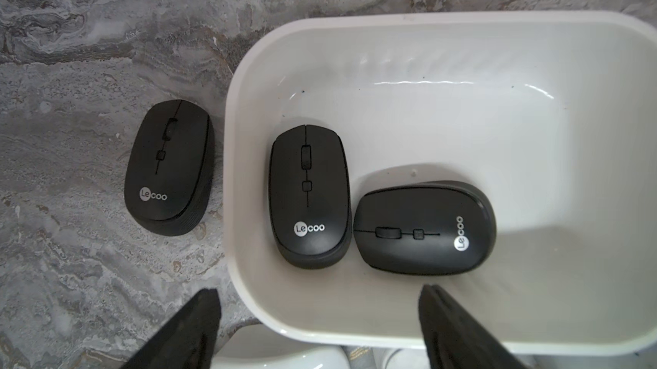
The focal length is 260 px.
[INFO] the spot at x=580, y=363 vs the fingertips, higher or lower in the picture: Lower.
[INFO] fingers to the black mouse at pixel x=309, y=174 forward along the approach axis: 8.8 cm.
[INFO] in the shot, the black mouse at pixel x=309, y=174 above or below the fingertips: Above.
